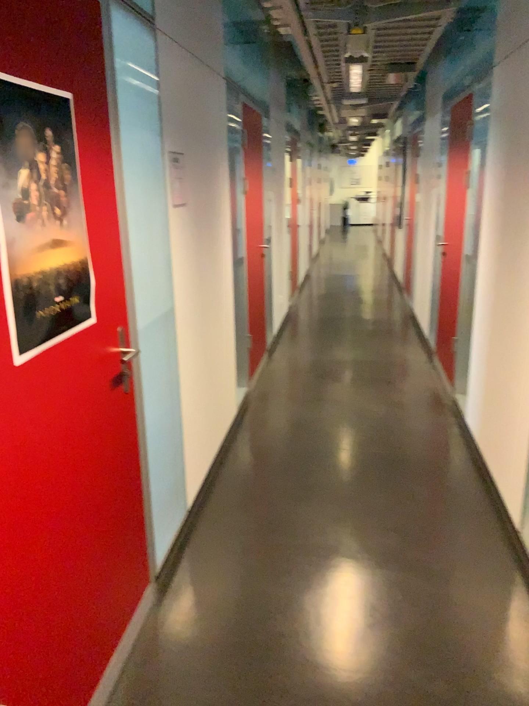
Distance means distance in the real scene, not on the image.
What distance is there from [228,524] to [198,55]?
2331 millimetres

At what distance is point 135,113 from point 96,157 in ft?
1.31

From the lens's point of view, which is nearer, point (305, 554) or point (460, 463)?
point (305, 554)

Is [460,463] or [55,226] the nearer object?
[55,226]

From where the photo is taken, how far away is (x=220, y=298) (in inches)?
129

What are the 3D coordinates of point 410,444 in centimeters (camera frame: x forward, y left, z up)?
(362, -91, -61)

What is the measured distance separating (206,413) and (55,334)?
1944mm

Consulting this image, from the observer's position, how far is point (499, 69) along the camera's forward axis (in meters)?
2.68

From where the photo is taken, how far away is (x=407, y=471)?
3.27 m

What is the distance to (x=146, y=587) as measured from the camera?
2.22 m

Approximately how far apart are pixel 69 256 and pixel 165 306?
0.95 meters

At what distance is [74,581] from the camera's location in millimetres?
1624

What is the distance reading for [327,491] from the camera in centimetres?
310

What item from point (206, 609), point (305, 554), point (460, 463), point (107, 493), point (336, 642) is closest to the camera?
point (107, 493)

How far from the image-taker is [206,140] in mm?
3066

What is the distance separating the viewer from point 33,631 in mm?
1461

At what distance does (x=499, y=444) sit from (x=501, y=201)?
117 centimetres

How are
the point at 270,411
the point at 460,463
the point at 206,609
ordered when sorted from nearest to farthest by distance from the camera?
1. the point at 206,609
2. the point at 460,463
3. the point at 270,411

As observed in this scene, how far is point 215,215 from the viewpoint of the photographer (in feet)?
10.6

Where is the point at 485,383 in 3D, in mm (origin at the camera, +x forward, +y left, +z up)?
(2904, -1097, -189)

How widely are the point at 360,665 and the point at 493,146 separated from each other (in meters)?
2.29

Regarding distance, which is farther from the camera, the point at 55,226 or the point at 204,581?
the point at 204,581

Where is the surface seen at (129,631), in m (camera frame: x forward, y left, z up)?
(2.01, 0.46, -0.98)
